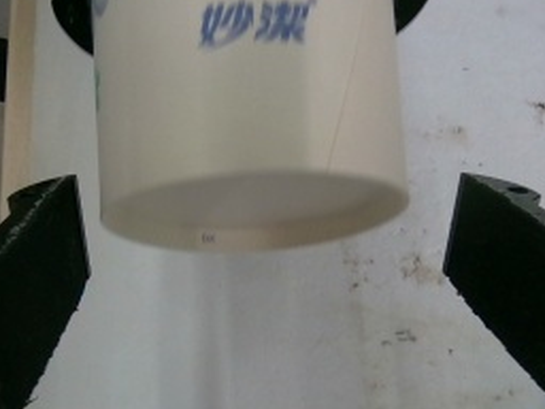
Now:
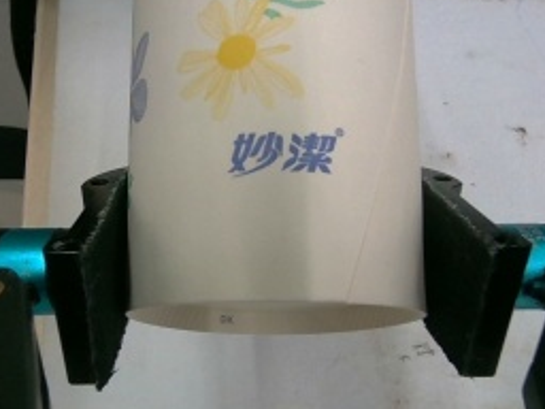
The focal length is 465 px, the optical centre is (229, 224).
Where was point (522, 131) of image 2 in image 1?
[542, 107]
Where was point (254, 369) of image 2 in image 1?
[236, 346]
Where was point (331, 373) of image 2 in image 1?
[312, 355]
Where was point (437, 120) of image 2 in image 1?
[453, 88]
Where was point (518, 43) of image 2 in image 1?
out of view
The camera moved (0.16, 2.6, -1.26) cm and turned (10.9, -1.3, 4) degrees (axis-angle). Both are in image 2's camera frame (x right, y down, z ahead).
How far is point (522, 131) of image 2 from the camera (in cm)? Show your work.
In image 1: (542, 107)
Lens distortion: small
Without the rotation = (542, 107) rotated by (-10.9, 1.3, -4) degrees = (541, 175)
Disparity in y = 175 - 131 = 44 px
Pixels from centre = 175 - 224 = -49 px
Depth = (focal length * move down - pixels from centre * move ahead) / disparity = (465 * 2.6 - (-49) * (-1.26)) / 44 = (1209 - 61.74) / 44 = 1147.26 / 44 = 26.1 cm
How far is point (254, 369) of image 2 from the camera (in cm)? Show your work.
In image 1: (236, 346)
Lens distortion: small
Without the rotation = (236, 346) rotated by (-10.9, 1.3, -4) degrees = (260, 446)
Disparity in y = 446 - 369 = 77 px
Pixels from centre = 446 - 224 = 222 px
Depth = (focal length * move down - pixels from centre * move ahead) / disparity = (465 * 2.6 - 222 * (-1.26)) / 77 = (1209 - (-279.72)) / 77 = 1488.72 / 77 = 19.3 cm
